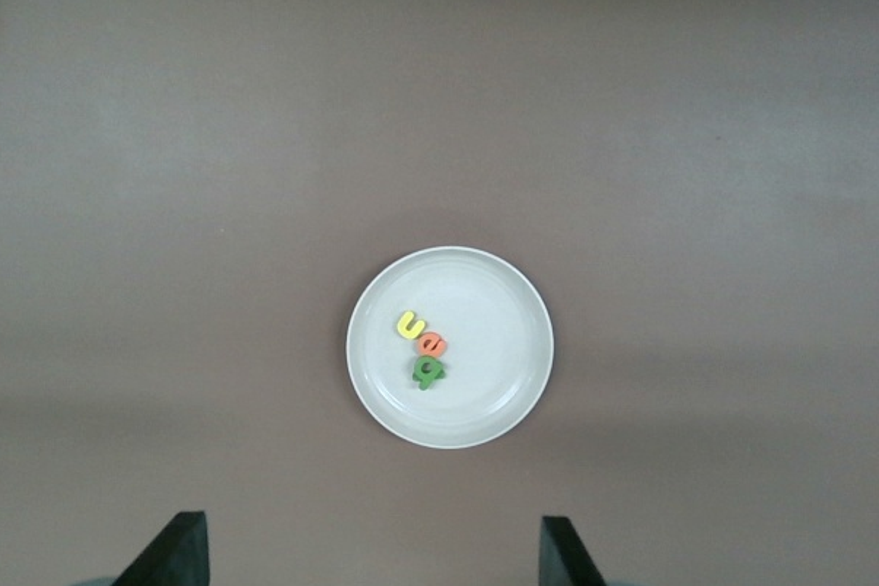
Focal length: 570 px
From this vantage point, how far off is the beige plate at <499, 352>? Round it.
Its depth is about 0.56 m.

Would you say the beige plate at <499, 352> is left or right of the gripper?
Right, judging by the image.

